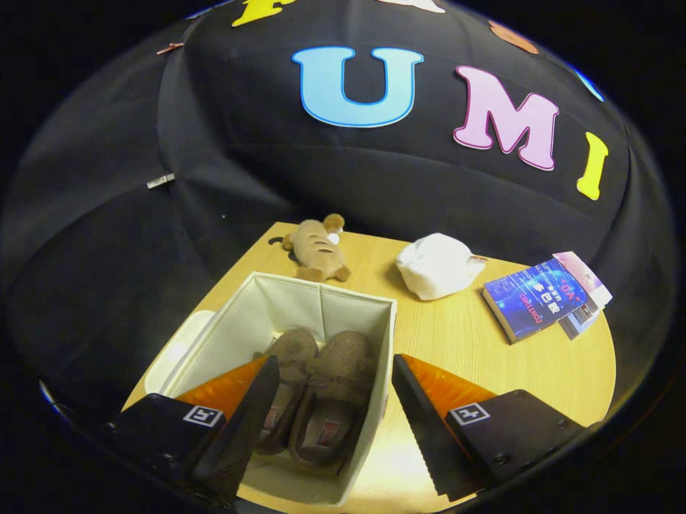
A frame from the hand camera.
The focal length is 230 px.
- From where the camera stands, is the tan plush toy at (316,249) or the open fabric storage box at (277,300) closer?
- the open fabric storage box
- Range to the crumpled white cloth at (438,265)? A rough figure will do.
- 406 millimeters
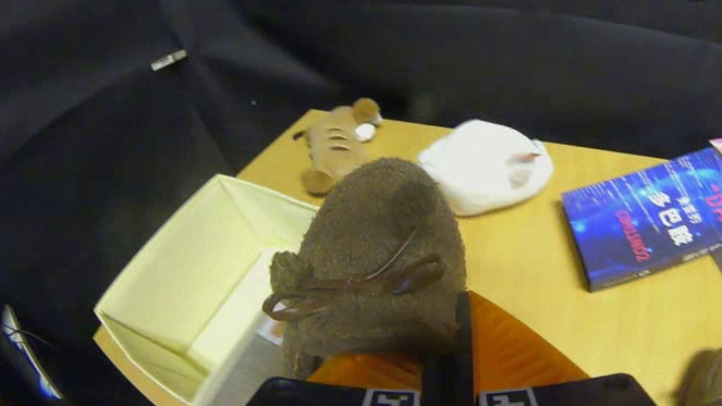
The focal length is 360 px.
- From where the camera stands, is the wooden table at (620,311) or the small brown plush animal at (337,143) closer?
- the wooden table
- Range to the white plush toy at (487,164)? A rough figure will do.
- 431 millimeters
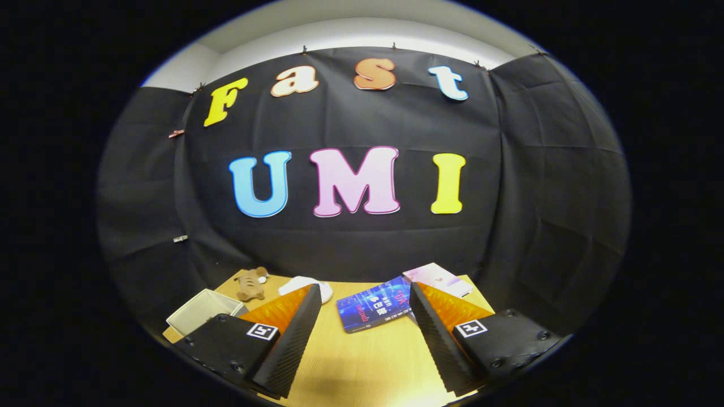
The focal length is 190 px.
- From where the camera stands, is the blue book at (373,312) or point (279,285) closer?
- the blue book at (373,312)
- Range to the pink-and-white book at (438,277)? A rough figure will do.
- 582 millimeters
